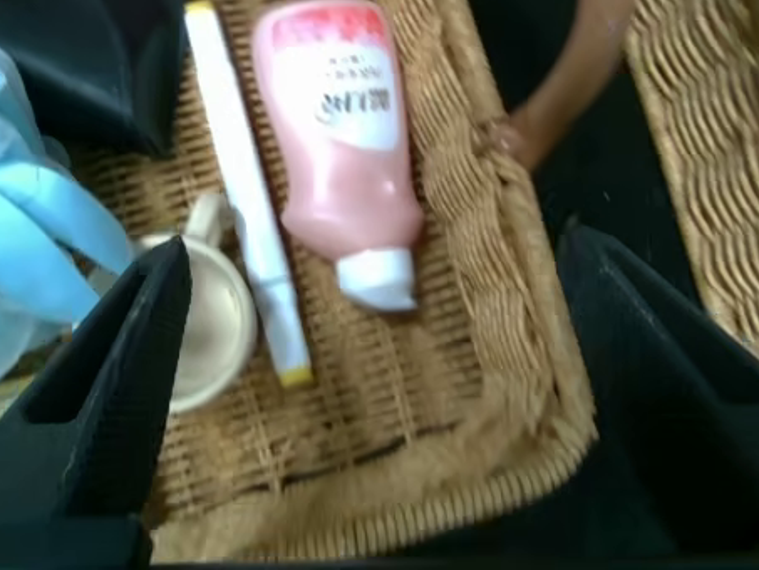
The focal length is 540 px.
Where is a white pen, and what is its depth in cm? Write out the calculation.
Location: (243, 185)
Opposite edges: (197, 0), (298, 383)
Size in pixels = sqrt((298 - 197)**2 + (383 - 0)**2) = 396 px
Real size ~ 15.8 cm
Depth = focal length * real size / size in pixels = 540 * 15.8 / 396 = 21.5 cm
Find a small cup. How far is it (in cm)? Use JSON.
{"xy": [206, 309], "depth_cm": 18.0}
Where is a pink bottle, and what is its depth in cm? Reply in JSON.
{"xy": [337, 126], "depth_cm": 19.0}
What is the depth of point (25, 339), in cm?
16.1
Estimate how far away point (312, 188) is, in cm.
19.1
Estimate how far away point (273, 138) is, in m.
0.220
